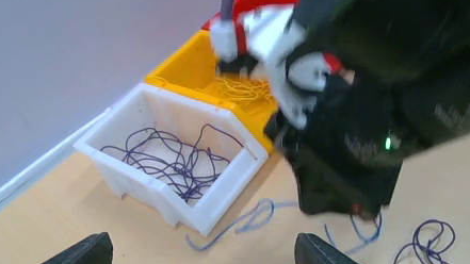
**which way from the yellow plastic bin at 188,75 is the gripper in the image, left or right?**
right

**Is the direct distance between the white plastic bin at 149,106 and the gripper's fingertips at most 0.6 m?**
yes

